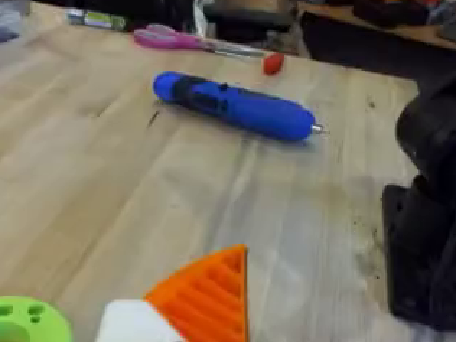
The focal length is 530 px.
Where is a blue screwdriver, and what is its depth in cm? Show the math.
Position in the image: (233, 106)
Edge pixels: (231, 126), (241, 88)
Size in pixels = √((241 - 231)² + (126 - 88)²) = 39 px
True size ≈ 4.5 cm
Distance from the camera = focal length × true size / size in pixels = 530 × 4.5 / 39 = 61.2 cm
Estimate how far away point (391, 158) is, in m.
0.646
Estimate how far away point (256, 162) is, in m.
0.585
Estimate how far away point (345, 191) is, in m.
0.566
